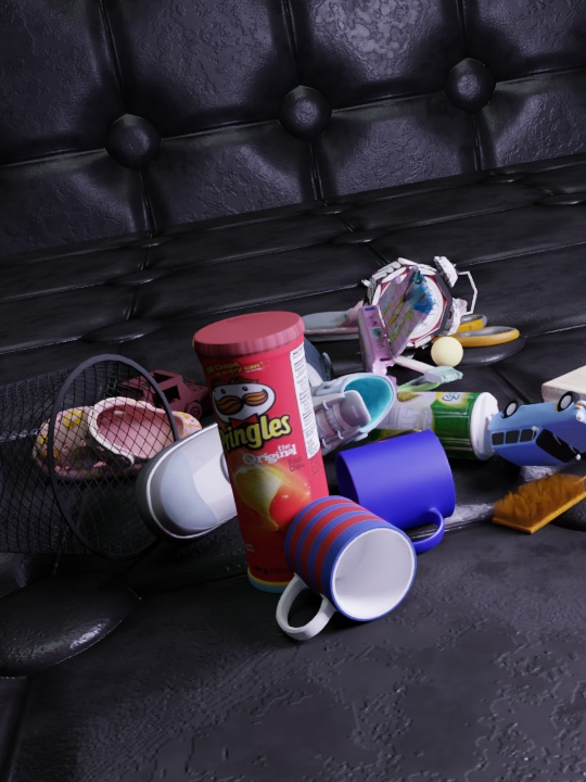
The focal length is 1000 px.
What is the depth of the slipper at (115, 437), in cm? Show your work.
Opposite edges: (32, 453), (199, 424)
Actual size parallel to the image plane ~ 18.6 cm
Apparent size = sqrt((199 - 32)**2 + (453 - 424)**2) = 169 px
Depth = focal length * actual size / apparent size = 1000 * 18.6 / 169 = 110.1 cm
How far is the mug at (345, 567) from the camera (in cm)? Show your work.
Opposite edges: (318, 498), (318, 634)
Actual size parallel to the image plane ~ 10.3 cm
Apparent size = 634 - 498 = 136 px
Depth = focal length * actual size / apparent size = 1000 * 10.3 / 136 = 75.7 cm
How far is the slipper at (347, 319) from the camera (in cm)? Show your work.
Opposite edges: (304, 325), (470, 312)
Actual size parallel to the image plane ~ 25.1 cm
Apparent size = sqrt((470 - 304)**2 + (325 - 312)**2) = 167 px
Depth = focal length * actual size / apparent size = 1000 * 25.1 / 167 = 150.3 cm
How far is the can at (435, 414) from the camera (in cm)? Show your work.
Opposite edges: (373, 431), (492, 446)
Actual size parallel to the image plane ~ 12.1 cm
Apparent size = sqrt((492 - 373)**2 + (446 - 431)**2) = 120 px
Depth = focal length * actual size / apparent size = 1000 * 12.1 / 120 = 100.8 cm
